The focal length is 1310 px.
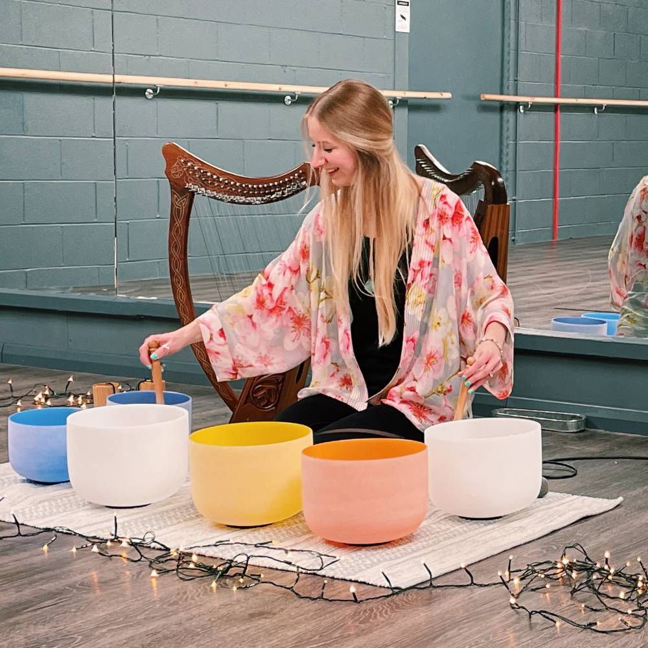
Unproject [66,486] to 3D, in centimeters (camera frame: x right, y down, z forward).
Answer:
(-54, 34, 272)

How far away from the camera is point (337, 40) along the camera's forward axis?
403cm

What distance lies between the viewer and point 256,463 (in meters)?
2.32

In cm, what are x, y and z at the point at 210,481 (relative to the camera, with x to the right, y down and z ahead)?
(-20, 28, 234)

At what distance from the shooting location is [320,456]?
2.33 m

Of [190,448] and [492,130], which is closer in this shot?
[190,448]

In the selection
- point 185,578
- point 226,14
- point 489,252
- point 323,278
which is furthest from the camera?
point 226,14

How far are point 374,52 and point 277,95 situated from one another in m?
0.51

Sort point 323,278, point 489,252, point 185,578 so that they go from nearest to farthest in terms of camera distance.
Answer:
point 185,578 < point 323,278 < point 489,252

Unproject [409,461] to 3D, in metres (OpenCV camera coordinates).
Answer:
(0.14, 0.23, 2.22)

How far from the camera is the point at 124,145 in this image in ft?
15.0

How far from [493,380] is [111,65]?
245cm

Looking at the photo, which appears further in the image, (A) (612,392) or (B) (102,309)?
(B) (102,309)

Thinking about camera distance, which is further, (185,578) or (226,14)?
(226,14)

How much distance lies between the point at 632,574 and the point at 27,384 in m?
2.55

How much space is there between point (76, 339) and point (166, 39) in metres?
1.08

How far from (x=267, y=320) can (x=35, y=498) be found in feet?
2.00

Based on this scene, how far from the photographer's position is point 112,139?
4598 millimetres

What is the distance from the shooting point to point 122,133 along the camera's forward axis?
457 cm

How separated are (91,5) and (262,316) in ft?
7.28

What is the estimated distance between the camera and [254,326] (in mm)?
2812

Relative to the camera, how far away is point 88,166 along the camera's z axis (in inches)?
186

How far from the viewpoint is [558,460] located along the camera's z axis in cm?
302
